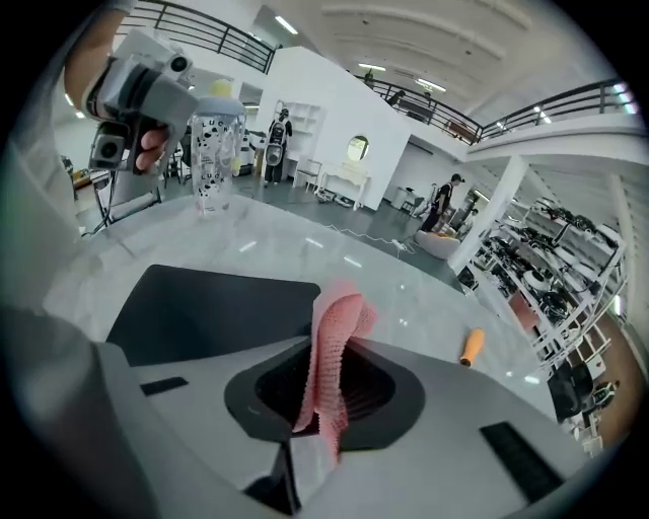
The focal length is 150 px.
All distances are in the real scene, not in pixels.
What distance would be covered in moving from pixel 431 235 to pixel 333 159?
2683 mm

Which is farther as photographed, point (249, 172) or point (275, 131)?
point (249, 172)

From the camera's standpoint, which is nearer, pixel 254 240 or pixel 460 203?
pixel 254 240

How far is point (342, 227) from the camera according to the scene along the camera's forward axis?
2411 mm

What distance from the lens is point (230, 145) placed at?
0.189 m

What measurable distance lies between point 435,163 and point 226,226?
5.893 m

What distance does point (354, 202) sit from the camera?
3.399 m

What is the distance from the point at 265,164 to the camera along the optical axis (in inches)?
118.57

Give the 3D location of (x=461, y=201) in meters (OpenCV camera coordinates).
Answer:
(4.736, -2.103, 4.199)

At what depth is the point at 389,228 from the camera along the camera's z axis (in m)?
3.012

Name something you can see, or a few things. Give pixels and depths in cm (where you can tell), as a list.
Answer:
- cloth (336, 339)
- book (208, 310): 12.3 cm

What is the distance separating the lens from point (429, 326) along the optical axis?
20.7cm

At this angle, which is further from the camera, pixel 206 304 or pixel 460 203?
pixel 460 203

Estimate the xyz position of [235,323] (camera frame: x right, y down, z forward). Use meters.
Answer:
(-0.087, 0.060, 0.125)

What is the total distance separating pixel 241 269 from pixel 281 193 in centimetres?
306.9

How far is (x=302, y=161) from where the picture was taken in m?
3.050

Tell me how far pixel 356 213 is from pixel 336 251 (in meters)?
3.020

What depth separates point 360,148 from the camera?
287.4 centimetres
